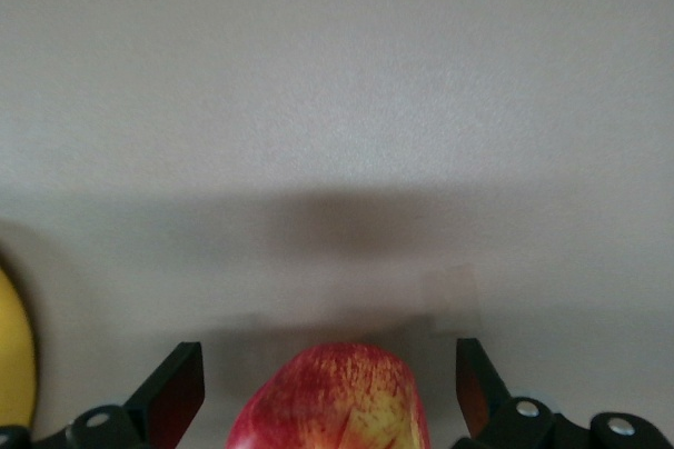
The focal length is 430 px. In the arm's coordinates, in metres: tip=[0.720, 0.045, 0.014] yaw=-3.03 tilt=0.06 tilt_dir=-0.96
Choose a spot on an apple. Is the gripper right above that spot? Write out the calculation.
Apple: at (333, 398)
Spot straight below the gripper: (332, 349)
Offset right in the image ≈ 0.002 m
Offset up in the image ≈ -0.006 m
Image right, in the arm's axes = (cos(yaw), sin(yaw)) = (cos(-3.03), sin(-3.03)) = (-0.994, -0.111)
Image up, in the arm's axes = (-sin(yaw), cos(yaw)) = (0.111, -0.994)
Move = offset right × image right + offset up × image up = 0.002 × (-0.994, -0.111) + (-0.006) × (0.111, -0.994) = (-0.003, 0.006) m
Target = tip + move = (0.720, 0.045) + (-0.003, 0.006) = (0.717, 0.051) m
Distance to move = √((-0.003)² + 0.006²) = 0.007 m
Lined up (within 0.02 m)? 0.007 < 0.02, so yes
